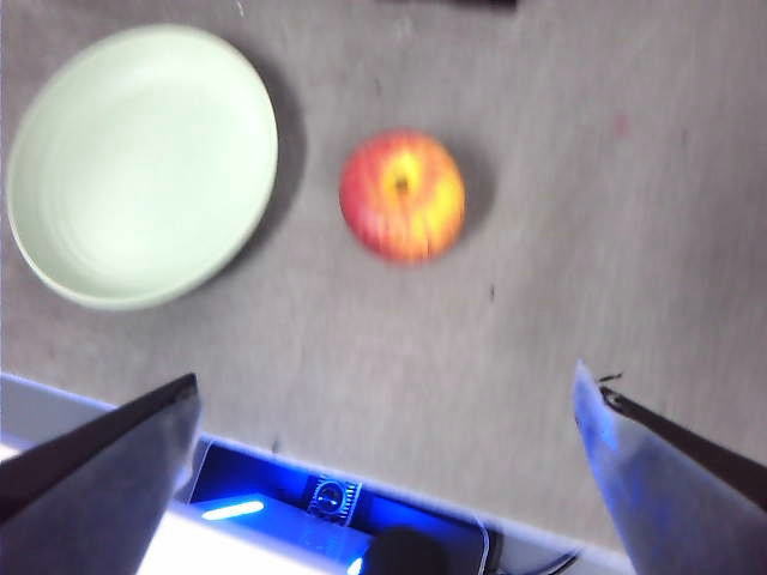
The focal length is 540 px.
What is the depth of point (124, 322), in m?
0.37
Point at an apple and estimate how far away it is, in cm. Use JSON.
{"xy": [404, 195], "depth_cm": 28.8}
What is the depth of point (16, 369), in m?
0.38
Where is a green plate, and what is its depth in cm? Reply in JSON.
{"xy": [145, 162], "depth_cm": 39.0}
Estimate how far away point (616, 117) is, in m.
0.34
